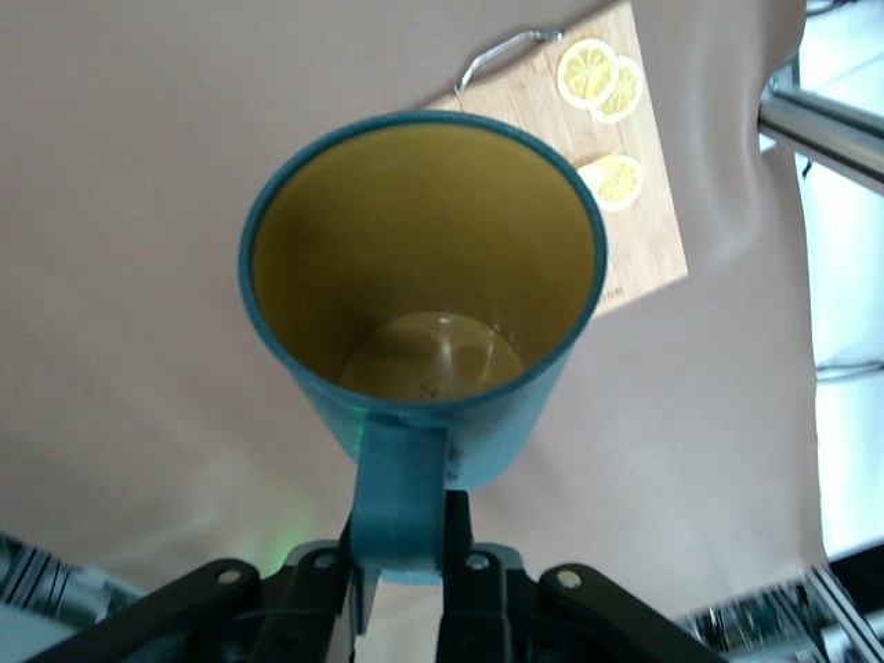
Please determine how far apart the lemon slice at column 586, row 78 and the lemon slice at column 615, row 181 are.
0.116 m.
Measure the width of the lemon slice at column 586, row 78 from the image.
0.055 m.
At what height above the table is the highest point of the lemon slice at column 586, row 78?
0.021 m.
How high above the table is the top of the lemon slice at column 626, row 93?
0.020 m.
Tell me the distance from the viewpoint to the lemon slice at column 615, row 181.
0.575 m.
